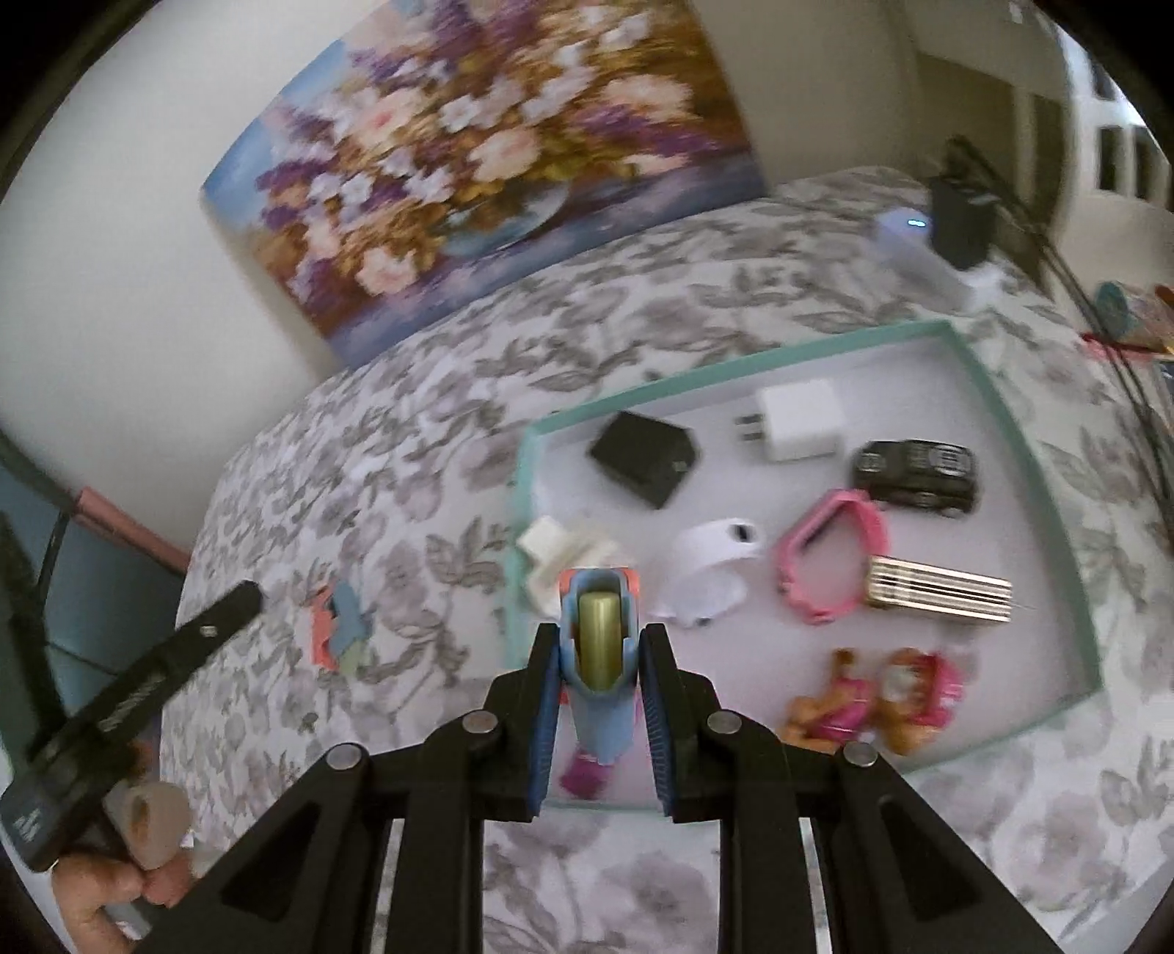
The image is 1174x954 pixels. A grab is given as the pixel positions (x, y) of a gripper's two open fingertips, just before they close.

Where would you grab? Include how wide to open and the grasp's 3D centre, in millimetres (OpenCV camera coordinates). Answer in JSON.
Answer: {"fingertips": [[635, 599], [795, 545]], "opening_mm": 83, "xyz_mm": [57, 27, 211]}

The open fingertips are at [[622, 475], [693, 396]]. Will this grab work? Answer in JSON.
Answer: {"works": false, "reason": "finger_hits_object"}

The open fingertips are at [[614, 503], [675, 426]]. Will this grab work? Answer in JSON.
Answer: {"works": true}

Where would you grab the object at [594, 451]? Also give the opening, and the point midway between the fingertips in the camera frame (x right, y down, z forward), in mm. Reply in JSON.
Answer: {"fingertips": [[611, 509], [680, 422]], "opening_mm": 70, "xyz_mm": [31, -31, 268]}

